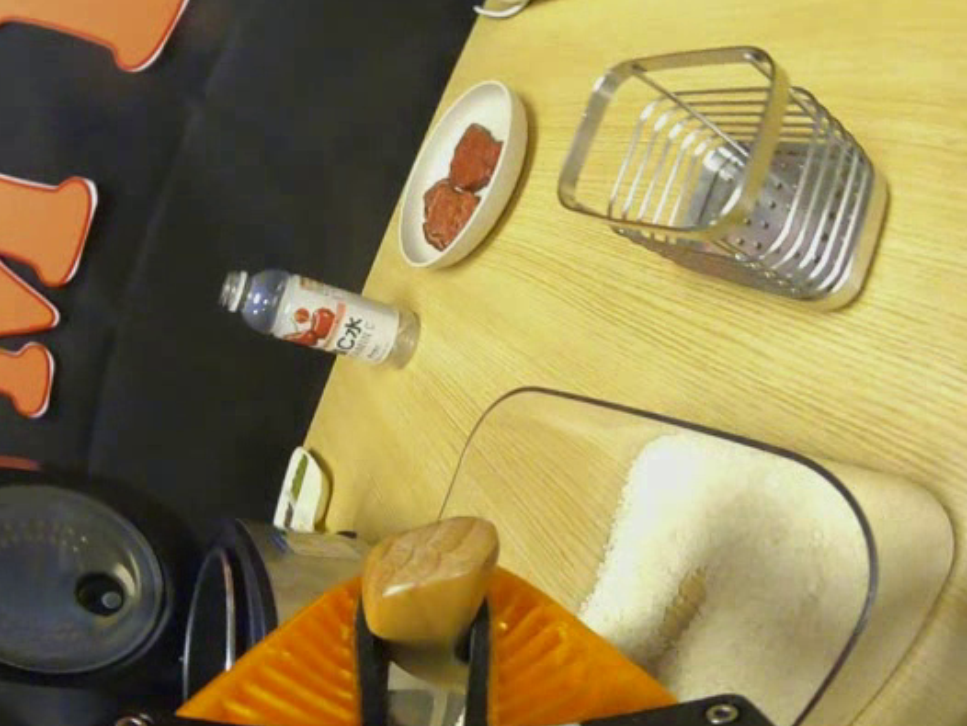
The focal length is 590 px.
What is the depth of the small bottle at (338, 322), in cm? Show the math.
True size ≈ 18.7 cm
Opposite edges: (223, 287), (413, 345)
Size in pixels = √((413 − 223)² + (345 − 287)²) = 199 px
Distance = focal length × true size / size in pixels = 590 × 18.7 / 199 = 55.4 cm
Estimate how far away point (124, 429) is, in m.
0.754
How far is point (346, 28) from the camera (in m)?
0.688
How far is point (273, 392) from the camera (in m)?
0.816
